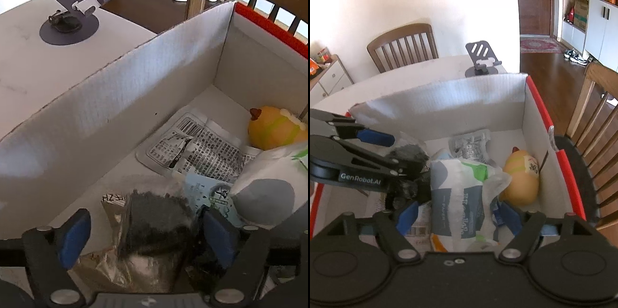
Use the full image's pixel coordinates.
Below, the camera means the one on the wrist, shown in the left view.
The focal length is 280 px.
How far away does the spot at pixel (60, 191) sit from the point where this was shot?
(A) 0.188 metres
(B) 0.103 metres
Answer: (A)
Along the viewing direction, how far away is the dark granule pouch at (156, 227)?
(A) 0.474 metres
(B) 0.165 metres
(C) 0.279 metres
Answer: (B)
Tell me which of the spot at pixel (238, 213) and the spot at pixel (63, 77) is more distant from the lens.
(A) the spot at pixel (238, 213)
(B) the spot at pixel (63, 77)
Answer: (B)
